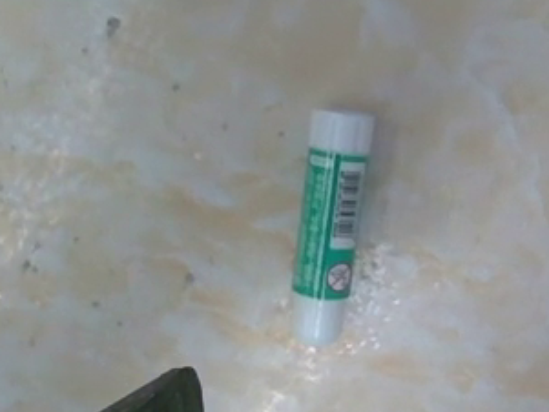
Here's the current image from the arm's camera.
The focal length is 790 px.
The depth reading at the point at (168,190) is 27.2 centimeters.
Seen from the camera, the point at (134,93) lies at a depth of 26.7 centimeters.
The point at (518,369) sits 27.7 centimeters from the camera.
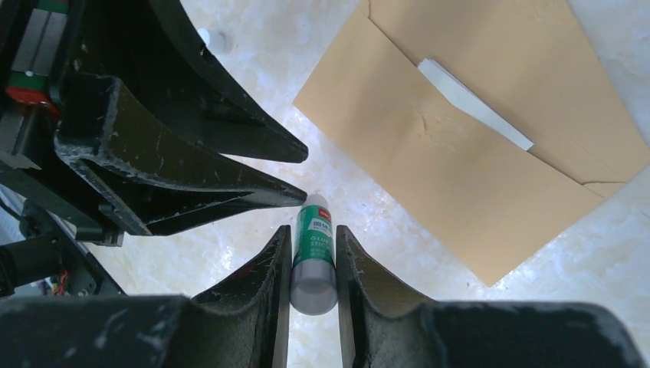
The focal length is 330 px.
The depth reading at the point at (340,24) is 26.7 centimeters.
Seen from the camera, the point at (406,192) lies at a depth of 26.4 centimeters.
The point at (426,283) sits 26.8 centimeters from the camera.
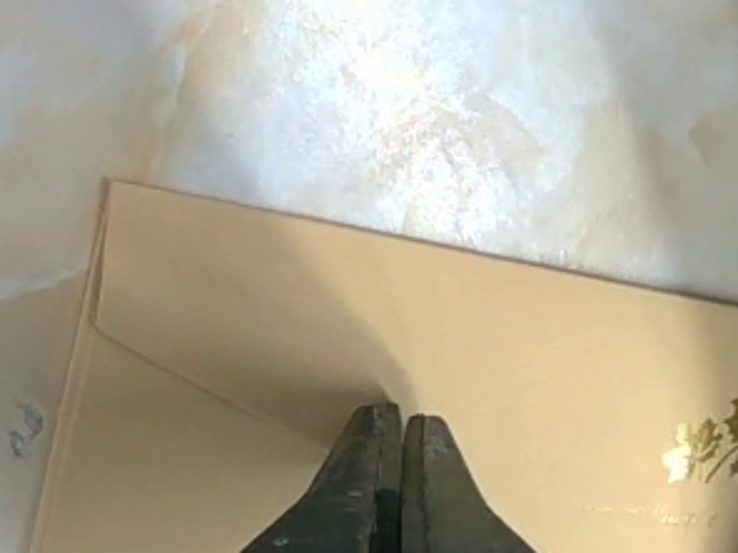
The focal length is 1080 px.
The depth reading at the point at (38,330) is 12.8 centimeters.
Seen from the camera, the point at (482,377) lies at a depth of 15.7 centimeters.
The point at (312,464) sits 15.0 centimeters from the camera.
